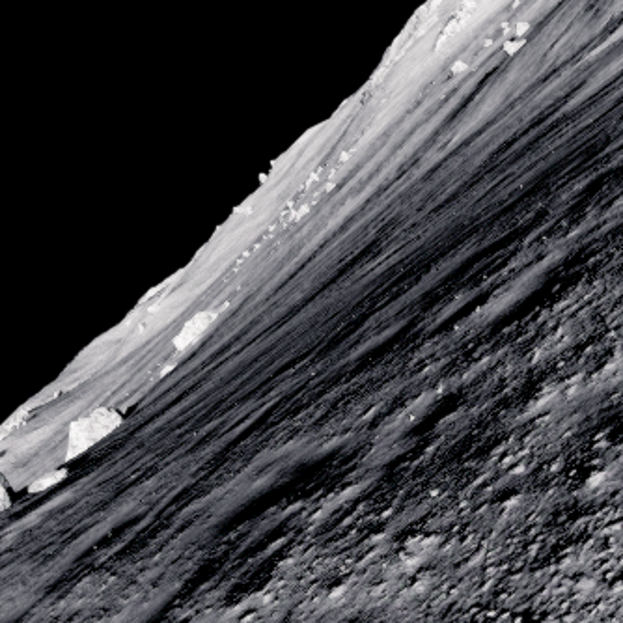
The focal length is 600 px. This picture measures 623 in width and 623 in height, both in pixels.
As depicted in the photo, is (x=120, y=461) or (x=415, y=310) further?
(x=120, y=461)

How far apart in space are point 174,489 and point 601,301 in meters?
5.46

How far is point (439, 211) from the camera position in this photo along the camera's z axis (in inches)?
687

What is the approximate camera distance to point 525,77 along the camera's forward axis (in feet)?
134

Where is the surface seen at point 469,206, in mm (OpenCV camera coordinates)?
(3261, -2077, 13717)

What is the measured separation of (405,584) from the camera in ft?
7.91

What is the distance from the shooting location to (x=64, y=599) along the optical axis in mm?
5971

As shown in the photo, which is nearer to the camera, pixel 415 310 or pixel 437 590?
pixel 437 590

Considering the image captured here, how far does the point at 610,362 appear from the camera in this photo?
3.06m

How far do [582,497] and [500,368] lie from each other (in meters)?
1.70

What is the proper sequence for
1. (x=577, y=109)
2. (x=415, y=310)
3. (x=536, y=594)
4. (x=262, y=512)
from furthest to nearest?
1. (x=577, y=109)
2. (x=415, y=310)
3. (x=262, y=512)
4. (x=536, y=594)

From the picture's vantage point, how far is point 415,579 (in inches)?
94.7

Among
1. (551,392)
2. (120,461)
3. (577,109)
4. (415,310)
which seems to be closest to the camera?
(551,392)

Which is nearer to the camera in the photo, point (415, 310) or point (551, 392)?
point (551, 392)

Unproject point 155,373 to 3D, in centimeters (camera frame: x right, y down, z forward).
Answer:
(-1975, 816, 7307)

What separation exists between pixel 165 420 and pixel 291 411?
12323 mm

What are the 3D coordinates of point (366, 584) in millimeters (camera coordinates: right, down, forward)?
(249, 1254, 2587)

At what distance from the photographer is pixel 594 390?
2910 millimetres

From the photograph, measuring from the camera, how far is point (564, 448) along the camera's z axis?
261 centimetres

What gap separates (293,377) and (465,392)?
5.10 meters

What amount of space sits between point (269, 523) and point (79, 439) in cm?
4328

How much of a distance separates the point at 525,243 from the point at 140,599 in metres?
5.06

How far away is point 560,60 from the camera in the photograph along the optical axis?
36032 mm
